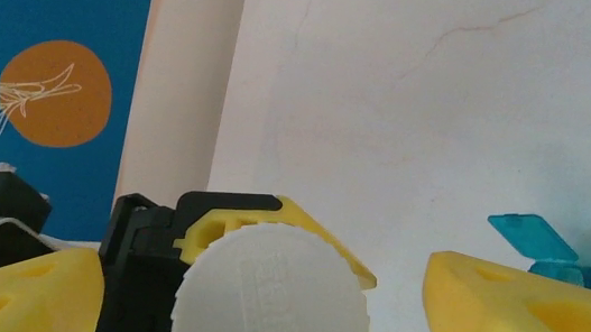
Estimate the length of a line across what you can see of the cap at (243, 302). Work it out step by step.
True span ≈ 3.9 cm
Edges: (175, 302), (366, 302)
Span in pixels = 366 - 175 = 191 px
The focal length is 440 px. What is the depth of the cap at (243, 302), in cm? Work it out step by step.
Depth = focal length · true span / span in pixels = 440 · 3.9 / 191 = 9.0 cm
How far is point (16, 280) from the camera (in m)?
0.075
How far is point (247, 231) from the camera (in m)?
0.099
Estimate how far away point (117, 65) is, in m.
0.694
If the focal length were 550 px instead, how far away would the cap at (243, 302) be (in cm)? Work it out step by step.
Depth = focal length · true span / span in pixels = 550 · 3.9 / 191 = 11.2 cm
